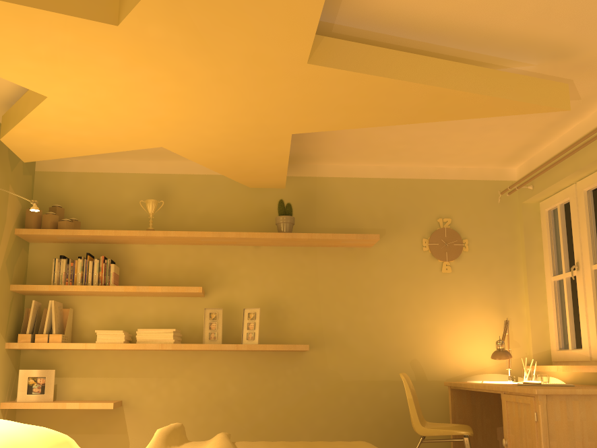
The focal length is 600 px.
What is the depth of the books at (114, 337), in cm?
427.5
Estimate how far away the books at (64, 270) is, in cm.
433.3
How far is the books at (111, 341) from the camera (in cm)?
427.2
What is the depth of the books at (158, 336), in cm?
428.2
